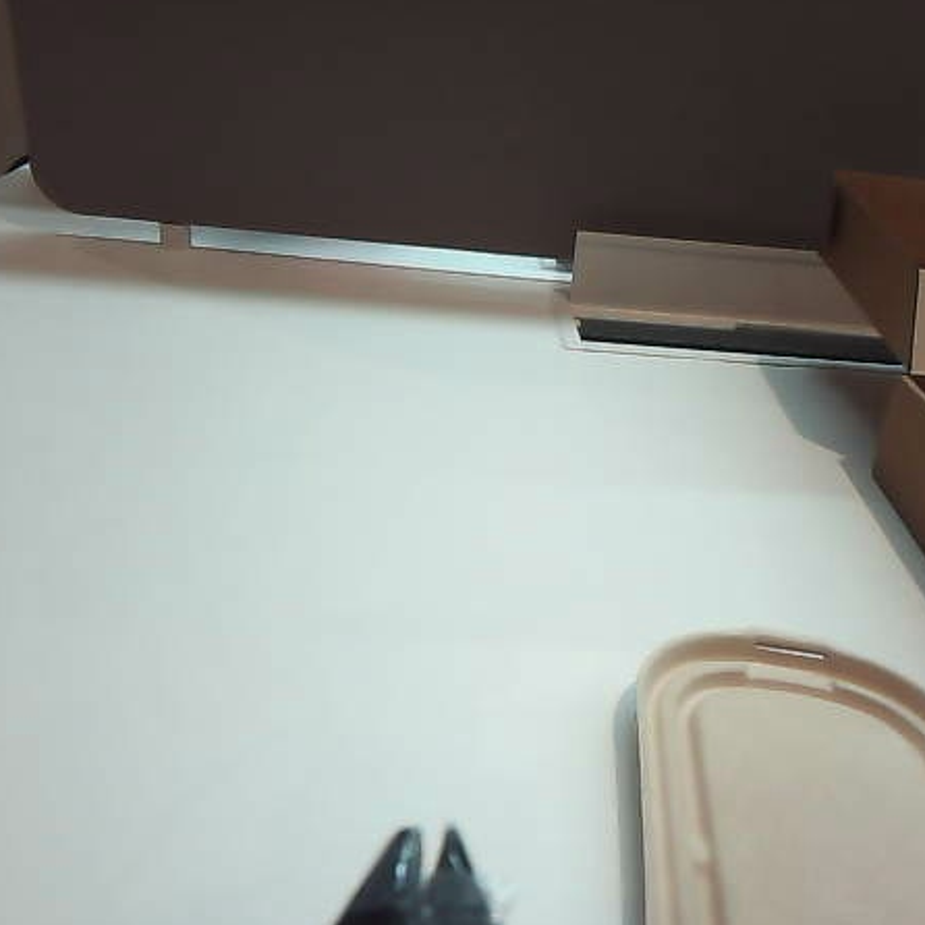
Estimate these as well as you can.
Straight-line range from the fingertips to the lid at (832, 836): 0.248 meters.
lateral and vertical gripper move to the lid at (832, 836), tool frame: 0.108 meters to the right, then 0.167 meters down.
